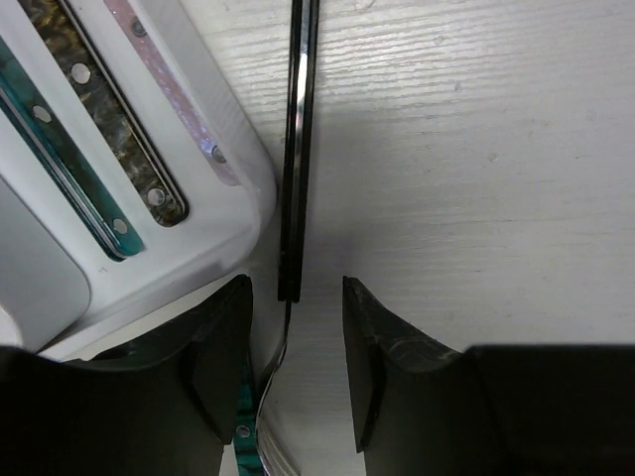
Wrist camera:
The spot at 527,52 is at a depth of 12.4 centimetres.
The camera's distance to the spot at 65,339 comes out to 12.1 centimetres.
Seen from the camera, the spot at 333,119 lies at a depth of 13.5 centimetres.
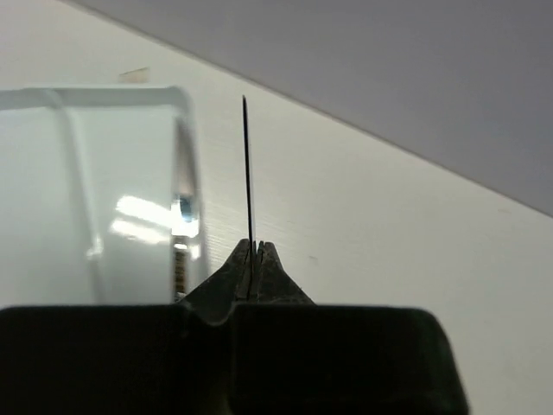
The spot at 370,228 is at a depth of 40.2 centimetres.
The camera's distance to the spot at 340,48 comes out to 29.5 centimetres.
Seen from the camera, the spot at 253,36 lies at a depth of 31.1 centimetres.
